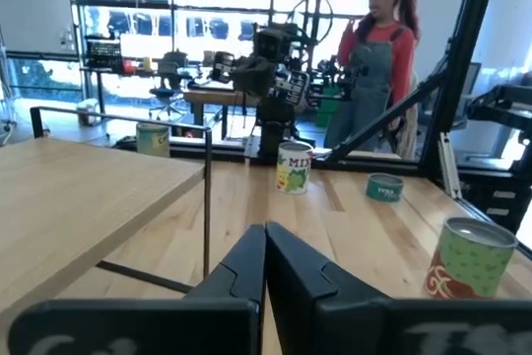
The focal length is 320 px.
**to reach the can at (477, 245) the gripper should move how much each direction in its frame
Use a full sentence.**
Measured from the fingertips in the gripper frame, the can at (477, 245) lies 0.23 m right, 0.11 m down and 0.17 m forward.

